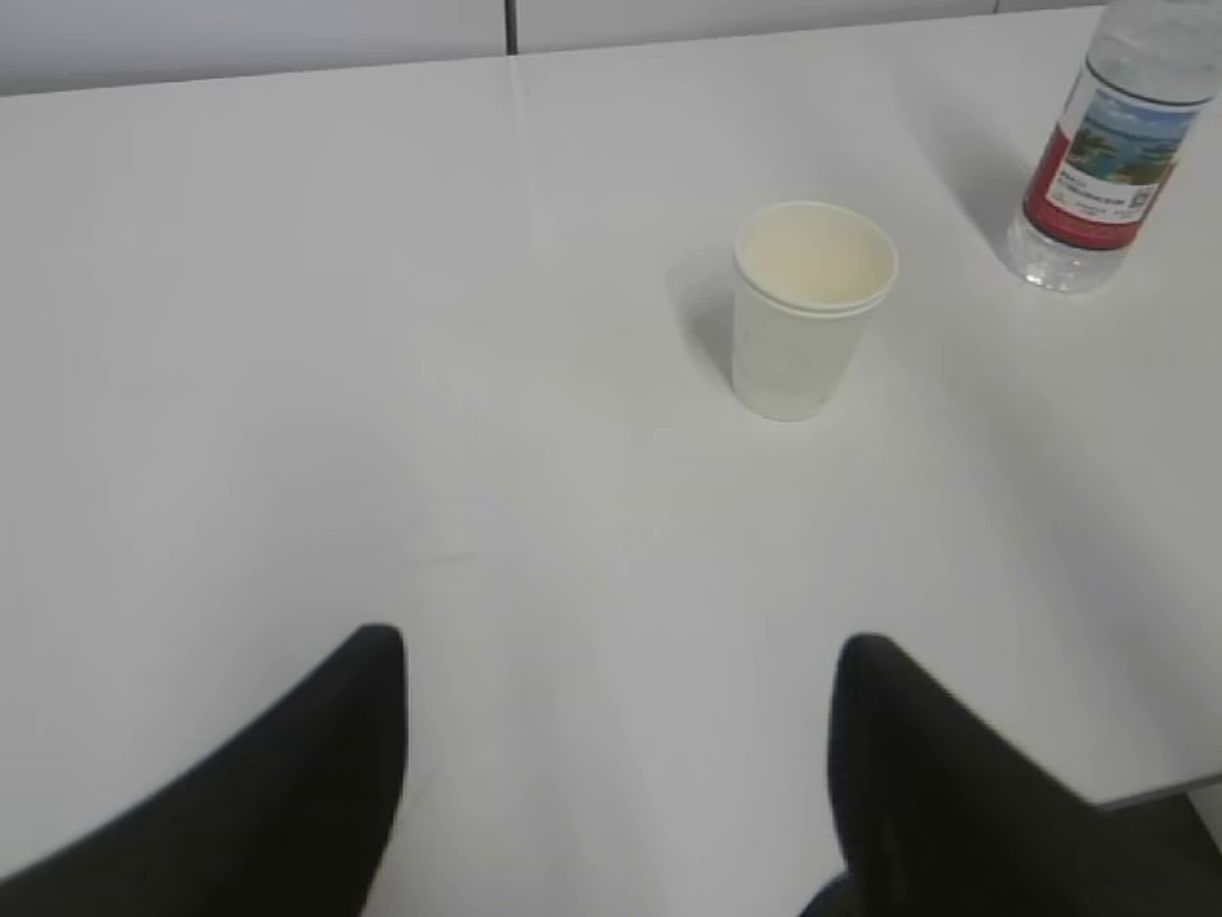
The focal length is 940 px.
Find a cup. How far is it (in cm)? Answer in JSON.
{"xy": [812, 306], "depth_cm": 38.7}
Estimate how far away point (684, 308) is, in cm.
51.5
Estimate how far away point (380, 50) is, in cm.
68.9
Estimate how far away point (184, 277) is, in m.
0.523
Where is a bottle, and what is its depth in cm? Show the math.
Pixel: (1108, 163)
Edge pixels: (1060, 114), (1175, 164)
Apparent span = √((1175 - 1060)² + (164 - 114)²) = 125 px
Real span ≈ 5.7 cm
Depth = focal length × real span / apparent span = 940 × 5.7 / 125 = 42.9 cm
